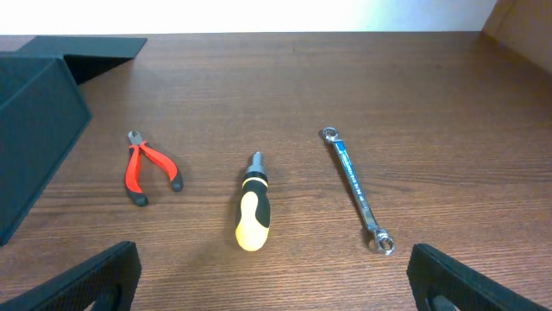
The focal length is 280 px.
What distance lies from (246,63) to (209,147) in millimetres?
208

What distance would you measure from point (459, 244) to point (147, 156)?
325 mm

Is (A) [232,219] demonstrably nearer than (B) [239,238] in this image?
No

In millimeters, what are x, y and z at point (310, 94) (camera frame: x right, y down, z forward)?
(54, -89, 414)

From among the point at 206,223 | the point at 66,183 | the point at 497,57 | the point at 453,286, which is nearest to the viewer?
the point at 453,286

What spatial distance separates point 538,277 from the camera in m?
0.232

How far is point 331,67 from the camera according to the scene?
0.475m

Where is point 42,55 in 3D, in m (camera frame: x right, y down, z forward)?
(-0.257, -0.110, 0.309)

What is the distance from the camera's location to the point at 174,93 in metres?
0.403

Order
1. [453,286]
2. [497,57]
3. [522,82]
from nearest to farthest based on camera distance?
[453,286], [522,82], [497,57]

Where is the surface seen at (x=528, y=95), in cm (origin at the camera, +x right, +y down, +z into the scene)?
(40.2, -9.3, 43.7)

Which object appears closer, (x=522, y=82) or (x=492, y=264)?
(x=492, y=264)

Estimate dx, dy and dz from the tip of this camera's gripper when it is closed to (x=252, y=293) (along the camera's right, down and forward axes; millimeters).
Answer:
(-16, 72, 121)

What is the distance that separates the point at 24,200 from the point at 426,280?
0.321 metres

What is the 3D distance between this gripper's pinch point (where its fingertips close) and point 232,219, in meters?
0.172

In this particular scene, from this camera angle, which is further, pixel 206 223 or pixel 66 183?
pixel 66 183

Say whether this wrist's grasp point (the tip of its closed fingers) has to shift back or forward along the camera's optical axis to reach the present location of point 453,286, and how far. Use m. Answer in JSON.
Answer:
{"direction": "back", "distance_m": 0.022}

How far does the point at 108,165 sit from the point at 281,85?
258 millimetres

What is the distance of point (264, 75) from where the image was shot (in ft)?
1.470

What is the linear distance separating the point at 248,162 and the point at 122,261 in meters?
0.229

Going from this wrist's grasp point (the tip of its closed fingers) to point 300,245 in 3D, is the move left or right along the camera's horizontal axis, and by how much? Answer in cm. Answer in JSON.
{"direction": "right", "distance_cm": 2.4}

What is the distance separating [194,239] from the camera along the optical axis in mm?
245

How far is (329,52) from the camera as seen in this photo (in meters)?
0.518

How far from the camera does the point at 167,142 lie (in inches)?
13.01

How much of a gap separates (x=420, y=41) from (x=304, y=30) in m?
0.240

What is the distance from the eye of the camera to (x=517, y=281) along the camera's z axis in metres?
0.229

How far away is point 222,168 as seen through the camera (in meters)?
0.305
